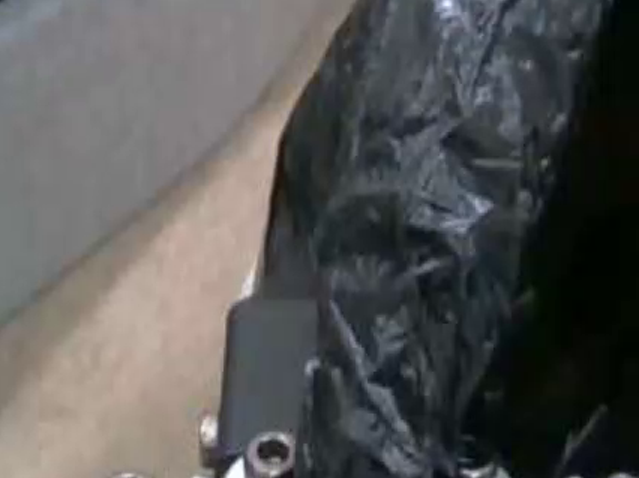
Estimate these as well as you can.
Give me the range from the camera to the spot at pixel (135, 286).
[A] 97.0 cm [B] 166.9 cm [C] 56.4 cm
[C] 56.4 cm
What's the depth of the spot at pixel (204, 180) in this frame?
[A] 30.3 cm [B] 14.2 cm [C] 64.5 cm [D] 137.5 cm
[C] 64.5 cm
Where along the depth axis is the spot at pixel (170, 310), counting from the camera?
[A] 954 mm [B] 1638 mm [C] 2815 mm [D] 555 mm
[D] 555 mm
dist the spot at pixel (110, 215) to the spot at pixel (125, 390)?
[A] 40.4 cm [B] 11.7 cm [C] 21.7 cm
[B] 11.7 cm
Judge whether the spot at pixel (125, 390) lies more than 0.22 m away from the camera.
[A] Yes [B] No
[A] Yes
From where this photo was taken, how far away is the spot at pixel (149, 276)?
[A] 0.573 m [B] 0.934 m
[A] 0.573 m
